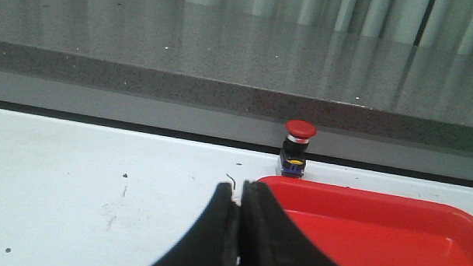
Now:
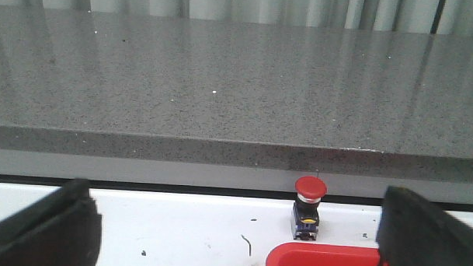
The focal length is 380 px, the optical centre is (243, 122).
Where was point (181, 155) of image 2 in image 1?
[172, 93]
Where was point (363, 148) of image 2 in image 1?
[352, 104]
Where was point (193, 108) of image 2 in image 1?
[187, 56]
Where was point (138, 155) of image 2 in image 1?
[128, 88]
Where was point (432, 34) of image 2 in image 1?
[415, 45]
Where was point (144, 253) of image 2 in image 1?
[125, 176]
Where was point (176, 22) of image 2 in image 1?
[171, 1]
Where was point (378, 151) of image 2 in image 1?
[367, 107]
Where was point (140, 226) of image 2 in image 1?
[123, 155]
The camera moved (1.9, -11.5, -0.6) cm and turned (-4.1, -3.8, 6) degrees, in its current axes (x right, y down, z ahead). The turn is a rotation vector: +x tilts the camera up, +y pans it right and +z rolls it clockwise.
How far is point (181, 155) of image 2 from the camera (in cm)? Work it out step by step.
Same point in image 1: (172, 93)
Lens distortion: small
Corrected for the turn = (172, 93) rotated by (4.1, 3.8, -6) degrees = (193, 72)
Disparity in y = 72 − 155 = -83 px
Pixels from centre = 72 − 122 = -50 px
Depth = (focal length × move down − pixels from centre × move ahead) / disparity = (380 × (-11.5) − (-50) × (-0.6)) / (-83) = (-4370 − 30) / (-83) = -4400 / (-83) = 53.0 cm
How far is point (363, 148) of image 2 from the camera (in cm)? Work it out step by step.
Same point in image 1: (352, 104)
Lens distortion: small
Corrected for the turn = (352, 104) rotated by (4.1, 3.8, -6) degrees = (377, 63)
Disparity in y = 63 − 148 = -85 px
Pixels from centre = 63 − 122 = -59 px
Depth = (focal length × move down − pixels from centre × move ahead) / disparity = (380 × (-11.5) − (-59) × (-0.6)) / (-85) = (-4370 − 35.4) / (-85) = -4405.4 / (-85) = 51.8 cm
